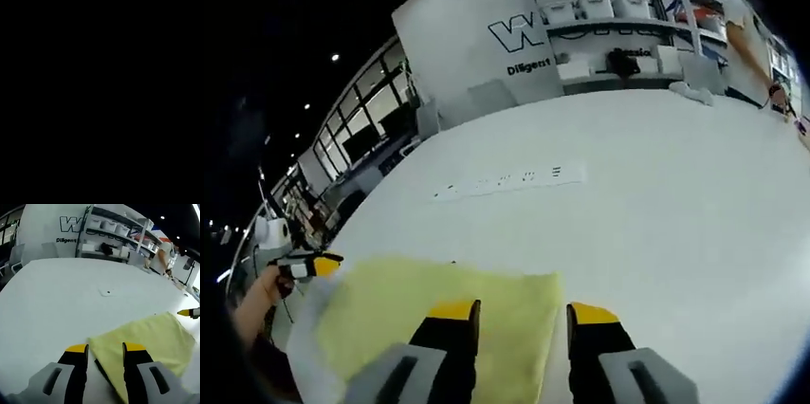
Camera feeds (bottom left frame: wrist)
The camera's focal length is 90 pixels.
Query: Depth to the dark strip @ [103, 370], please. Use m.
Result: 0.124 metres
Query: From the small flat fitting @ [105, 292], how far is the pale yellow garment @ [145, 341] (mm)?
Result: 217 millimetres
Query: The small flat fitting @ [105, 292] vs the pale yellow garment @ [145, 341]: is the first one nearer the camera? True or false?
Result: false
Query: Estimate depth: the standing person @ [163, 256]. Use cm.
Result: 104.3 centimetres
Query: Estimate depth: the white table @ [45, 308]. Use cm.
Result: 20.7 centimetres
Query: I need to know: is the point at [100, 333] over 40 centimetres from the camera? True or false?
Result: false
